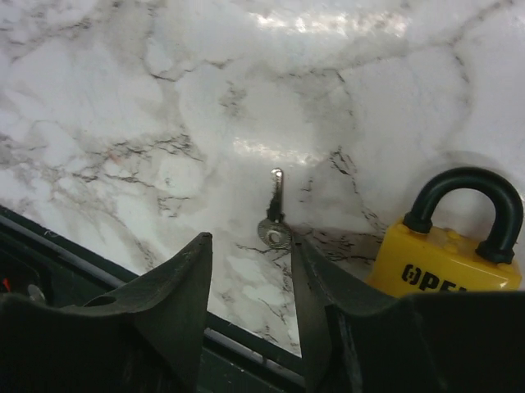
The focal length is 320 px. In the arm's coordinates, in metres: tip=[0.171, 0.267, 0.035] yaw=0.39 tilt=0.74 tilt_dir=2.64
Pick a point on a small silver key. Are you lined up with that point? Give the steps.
Small silver key: at (274, 232)
Where the gripper would land if lowered straight down: (275, 223)
Gap right in the picture ~ 0.000 m
Gap up in the picture ~ -0.006 m
Picture right, in the arm's axes = (cos(yaw), sin(yaw)) = (cos(0.39), sin(0.39)) = (0.925, 0.380)
Picture up, in the arm's axes = (-sin(yaw), cos(yaw)) = (-0.380, 0.925)
Move = gap right * picture right + gap up * picture up = 0.000 * (0.925, 0.380) + (-0.006) * (-0.380, 0.925) = (0.002, -0.006) m
Goal = tip + move = (0.171, 0.267) + (0.002, -0.006) = (0.173, 0.261) m
Distance to move = sqrt(0.002**2 + (-0.006)**2) = 0.006 m
Lined up (within 0.02 m)? 0.006 < 0.02, so yes
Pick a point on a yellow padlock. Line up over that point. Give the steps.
Yellow padlock: at (423, 257)
Where the gripper would land if lowered straight down: (275, 223)
Gap right in the picture ~ 0.072 m
Gap up in the picture ~ 0.009 m, ignoring height (the point only appears below the landing spot because of the viewpoint)
Picture right, in the arm's axes = (cos(yaw), sin(yaw)) = (cos(0.39), sin(0.39)) = (0.925, 0.380)
Picture up, in the arm's axes = (-sin(yaw), cos(yaw)) = (-0.380, 0.925)
Move = gap right * picture right + gap up * picture up = 0.072 * (0.925, 0.380) + 0.009 * (-0.380, 0.925) = (0.063, 0.036) m
Goal = tip + move = (0.171, 0.267) + (0.063, 0.036) = (0.234, 0.303) m
Distance to move = sqrt(0.063**2 + 0.036**2) = 0.073 m
Lined up already (within 0.02 m)? 0.073 >= 0.02, so no
